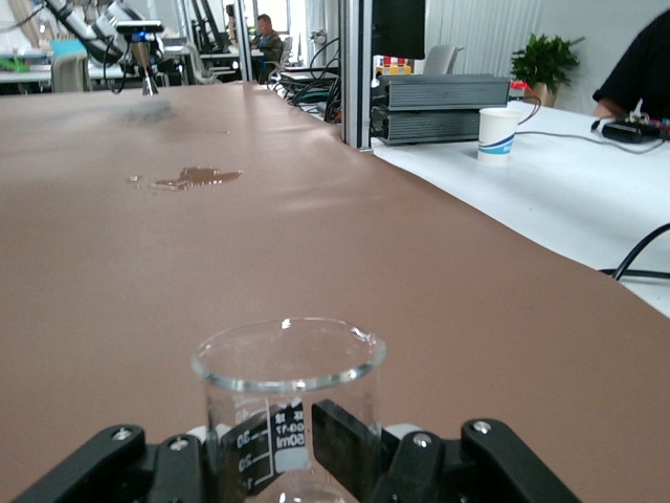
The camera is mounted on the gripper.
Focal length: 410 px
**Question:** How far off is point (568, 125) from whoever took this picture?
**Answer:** 98.0 centimeters.

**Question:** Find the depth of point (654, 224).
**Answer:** 48.7 centimeters.

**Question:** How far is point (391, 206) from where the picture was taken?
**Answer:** 51.6 centimeters.

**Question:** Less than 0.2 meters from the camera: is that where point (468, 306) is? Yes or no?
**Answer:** No.

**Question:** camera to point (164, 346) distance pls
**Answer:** 29.8 centimeters.

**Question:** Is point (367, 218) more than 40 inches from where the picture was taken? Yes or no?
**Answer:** No.

